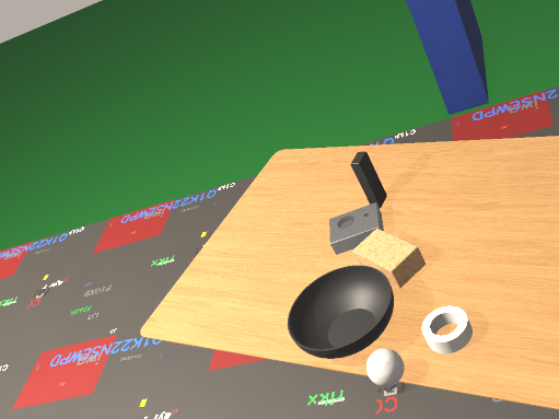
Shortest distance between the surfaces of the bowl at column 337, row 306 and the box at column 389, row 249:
0.014 meters
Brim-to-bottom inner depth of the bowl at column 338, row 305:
0.040 meters
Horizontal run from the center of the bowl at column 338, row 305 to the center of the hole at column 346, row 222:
0.180 meters
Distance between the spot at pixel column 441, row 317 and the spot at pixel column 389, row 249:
0.126 meters
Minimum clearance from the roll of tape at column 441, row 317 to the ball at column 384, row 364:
0.034 meters
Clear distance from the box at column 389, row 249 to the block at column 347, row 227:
0.014 meters
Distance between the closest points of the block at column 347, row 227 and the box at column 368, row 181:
0.011 meters
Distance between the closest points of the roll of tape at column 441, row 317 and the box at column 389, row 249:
0.080 meters
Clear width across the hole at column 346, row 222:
0.025 meters
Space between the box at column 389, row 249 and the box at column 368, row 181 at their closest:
0.080 meters
